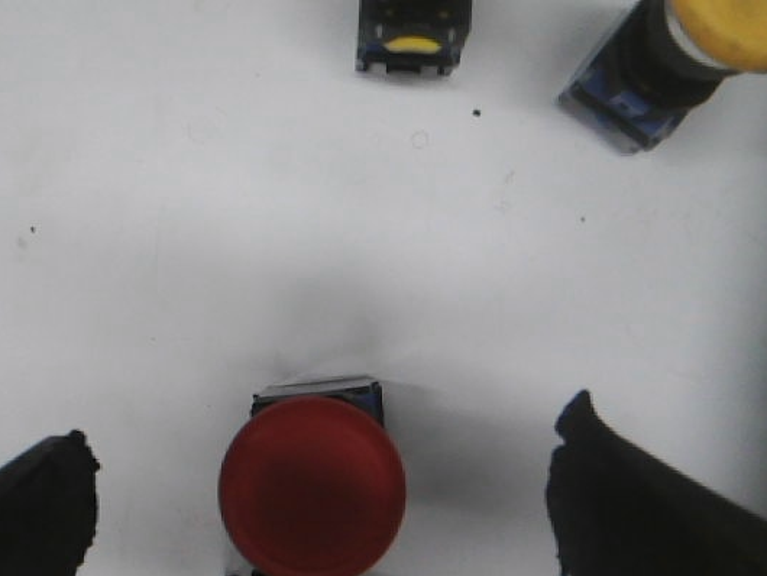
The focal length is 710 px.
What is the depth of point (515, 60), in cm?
21.8
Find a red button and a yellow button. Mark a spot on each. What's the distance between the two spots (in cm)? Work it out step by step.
Red button: pixel (311, 476), depth ≈ 14.4 cm
Yellow button: pixel (740, 32), depth ≈ 14.2 cm
Gap in the image plane ≈ 12.3 cm
Depth gap = 14.4 - 14.2 = 0.2 cm
Total distance = √(gap in the image plane² + depth gap²) = √(12.3² + 0.2²) = 12.3 cm
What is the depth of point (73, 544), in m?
0.112
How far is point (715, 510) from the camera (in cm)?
8.6
